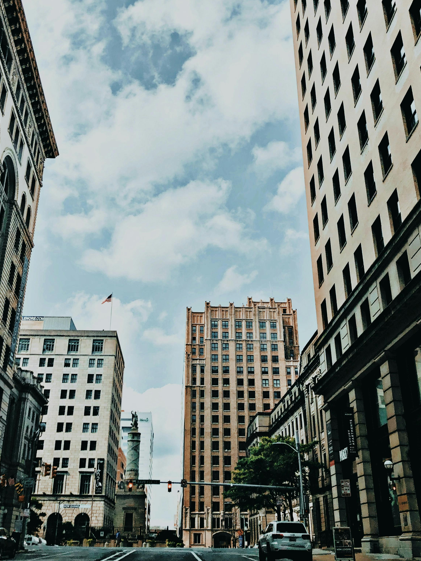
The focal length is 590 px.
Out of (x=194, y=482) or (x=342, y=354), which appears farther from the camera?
(x=194, y=482)

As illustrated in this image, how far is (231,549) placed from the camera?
180 feet

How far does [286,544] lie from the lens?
26635mm

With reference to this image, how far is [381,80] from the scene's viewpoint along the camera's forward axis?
110ft

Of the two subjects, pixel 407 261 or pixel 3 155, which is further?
pixel 3 155

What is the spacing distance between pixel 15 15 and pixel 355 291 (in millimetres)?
38971

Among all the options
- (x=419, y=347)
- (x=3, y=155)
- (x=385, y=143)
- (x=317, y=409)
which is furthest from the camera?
(x=317, y=409)

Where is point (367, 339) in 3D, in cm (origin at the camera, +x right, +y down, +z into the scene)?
(846, 314, 3191)

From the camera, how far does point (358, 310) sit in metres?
35.8

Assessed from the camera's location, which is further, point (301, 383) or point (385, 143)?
point (301, 383)

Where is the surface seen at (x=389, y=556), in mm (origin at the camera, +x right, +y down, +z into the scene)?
(8576, 13229, 28772)

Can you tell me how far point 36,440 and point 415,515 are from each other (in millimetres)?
54517

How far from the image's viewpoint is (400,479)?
93.7 ft

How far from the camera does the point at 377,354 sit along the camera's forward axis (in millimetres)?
31872

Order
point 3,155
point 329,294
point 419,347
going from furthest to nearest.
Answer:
point 3,155, point 329,294, point 419,347

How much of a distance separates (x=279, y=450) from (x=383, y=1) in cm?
4293

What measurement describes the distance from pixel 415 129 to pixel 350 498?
78.6ft

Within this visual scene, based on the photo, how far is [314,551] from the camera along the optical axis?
4119 centimetres

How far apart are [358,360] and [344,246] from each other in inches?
340

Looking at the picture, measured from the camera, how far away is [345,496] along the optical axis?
28.2m

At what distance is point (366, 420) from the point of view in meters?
35.1

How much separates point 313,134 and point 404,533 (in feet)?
103

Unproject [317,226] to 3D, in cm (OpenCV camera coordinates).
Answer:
(866, -434, 4746)
